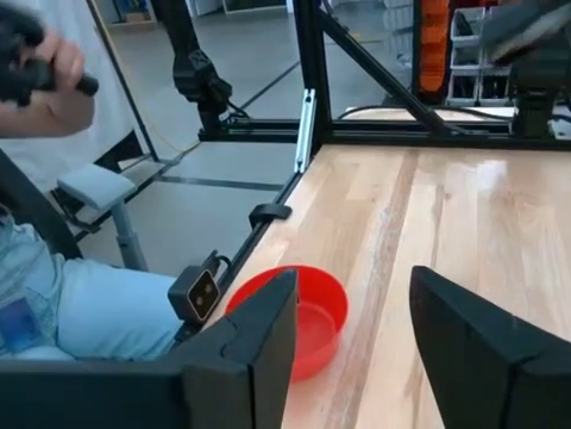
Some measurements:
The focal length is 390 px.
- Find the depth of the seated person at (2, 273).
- 69.1 cm
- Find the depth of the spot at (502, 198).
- 51.5 cm
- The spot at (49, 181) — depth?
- 211.9 cm
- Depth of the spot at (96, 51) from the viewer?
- 232.0 cm
